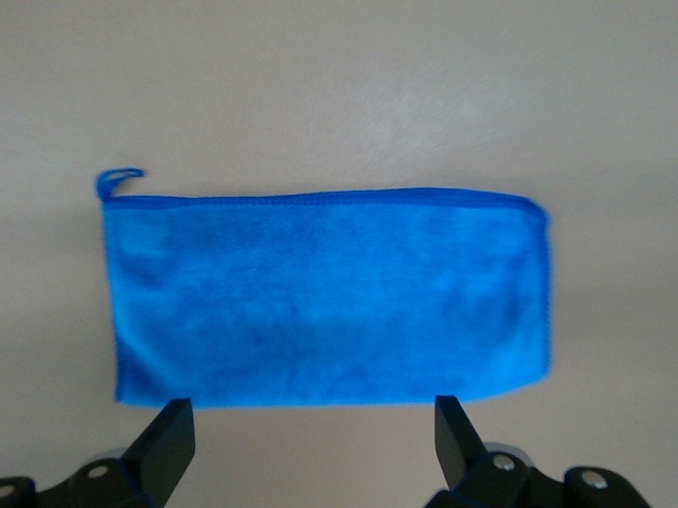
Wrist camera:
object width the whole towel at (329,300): 6 inches.
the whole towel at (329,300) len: 11 inches.
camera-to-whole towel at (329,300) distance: 10 inches.
